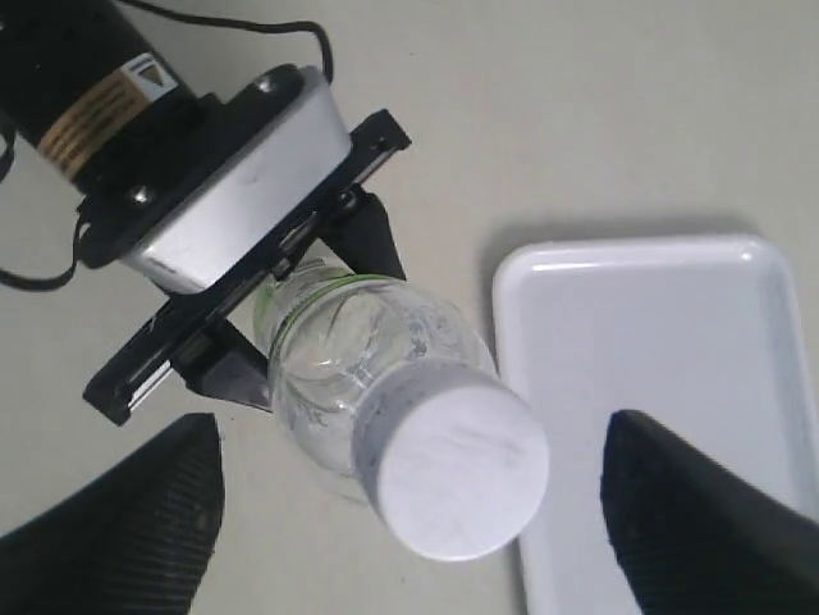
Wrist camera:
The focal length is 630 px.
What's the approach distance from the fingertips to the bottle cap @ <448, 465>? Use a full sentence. Measured along the approach axis, the fingertips are short of the bottle cap @ <448, 465> by 0.5 cm.
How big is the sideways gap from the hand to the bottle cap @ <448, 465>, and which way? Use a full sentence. Centering the tool tip on the bottle cap @ <448, 465> calls for a sideways translation of 0.7 cm right.
